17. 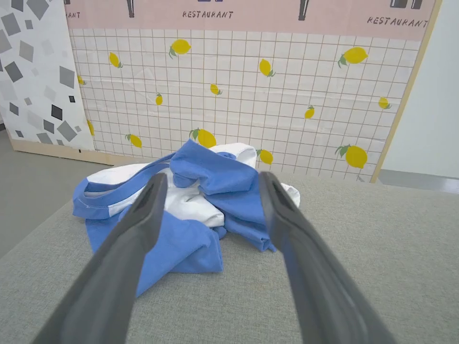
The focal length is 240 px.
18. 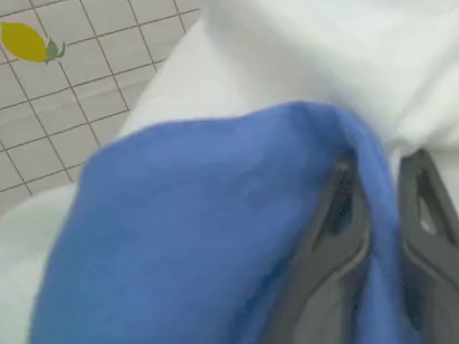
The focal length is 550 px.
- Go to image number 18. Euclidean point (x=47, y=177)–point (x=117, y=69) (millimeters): 164
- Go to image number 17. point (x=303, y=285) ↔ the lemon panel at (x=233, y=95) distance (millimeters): 866
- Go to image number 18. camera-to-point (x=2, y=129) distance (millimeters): 713
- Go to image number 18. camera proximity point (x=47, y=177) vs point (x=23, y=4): point (x=23, y=4)
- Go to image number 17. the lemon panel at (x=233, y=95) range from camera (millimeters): 874
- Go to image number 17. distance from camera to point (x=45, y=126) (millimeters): 1066
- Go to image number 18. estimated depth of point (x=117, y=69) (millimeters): 703
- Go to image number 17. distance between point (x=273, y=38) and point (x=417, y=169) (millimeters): 857
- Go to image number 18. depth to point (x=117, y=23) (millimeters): 677
